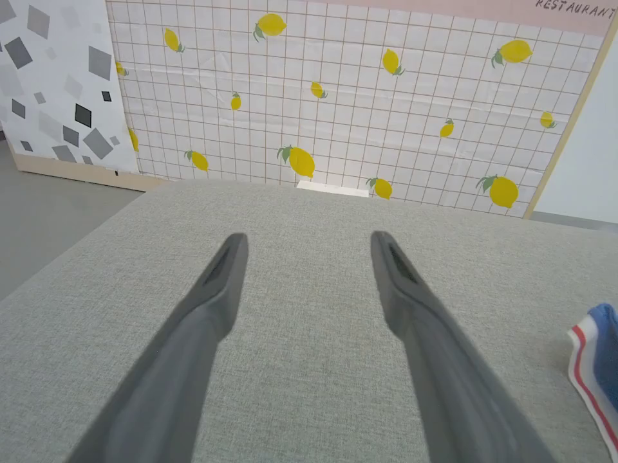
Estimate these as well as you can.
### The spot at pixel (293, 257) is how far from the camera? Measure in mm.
approximately 318 millimeters

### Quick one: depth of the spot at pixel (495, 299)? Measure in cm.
approximately 28.7 centimeters

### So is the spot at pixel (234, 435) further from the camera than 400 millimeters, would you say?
no

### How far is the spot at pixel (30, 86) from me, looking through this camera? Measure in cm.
approximately 96.7 centimeters

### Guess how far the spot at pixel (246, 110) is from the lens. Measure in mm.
approximately 904 millimeters

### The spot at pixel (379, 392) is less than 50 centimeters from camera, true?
yes

